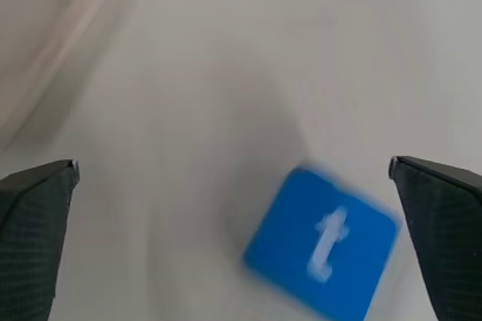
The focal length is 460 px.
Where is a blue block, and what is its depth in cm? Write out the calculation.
Position in the image: (322, 243)
Edges: (268, 213), (378, 278)
Span in pixels = sqrt((378 - 268)**2 + (278 - 213)**2) = 128 px
Real span ~ 3.2 cm
Depth = focal length * real span / span in pixels = 460 * 3.2 / 128 = 11.5 cm
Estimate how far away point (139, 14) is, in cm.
14.9
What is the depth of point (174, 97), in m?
0.14
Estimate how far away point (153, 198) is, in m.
0.13
